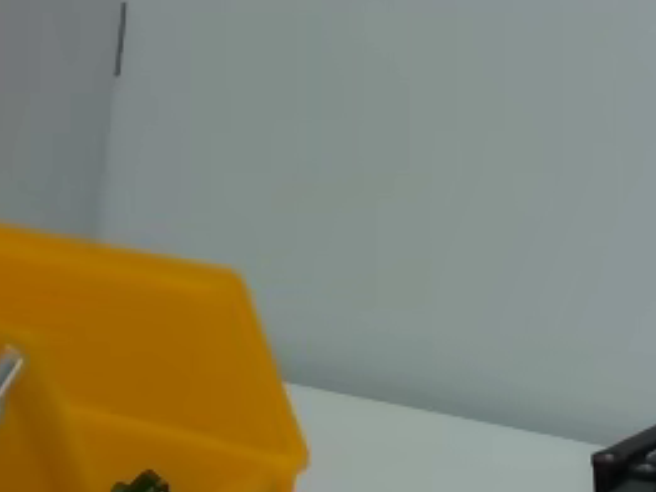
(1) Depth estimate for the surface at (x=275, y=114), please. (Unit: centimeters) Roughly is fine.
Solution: 88 centimeters or so.
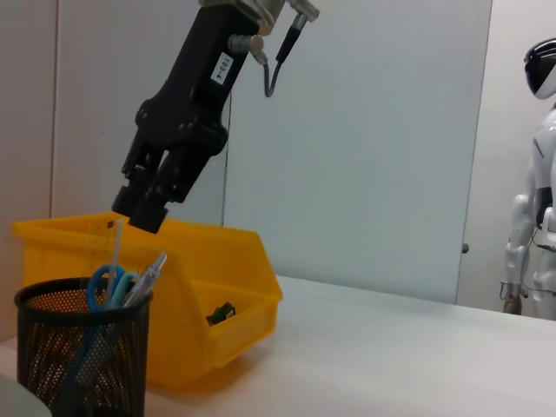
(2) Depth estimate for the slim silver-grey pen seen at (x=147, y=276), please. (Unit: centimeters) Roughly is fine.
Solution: 34 centimeters or so.
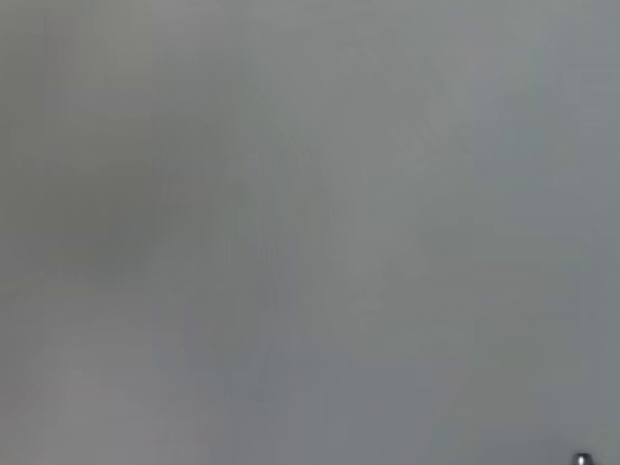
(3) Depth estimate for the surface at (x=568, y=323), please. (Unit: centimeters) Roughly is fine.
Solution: 22 centimeters or so.
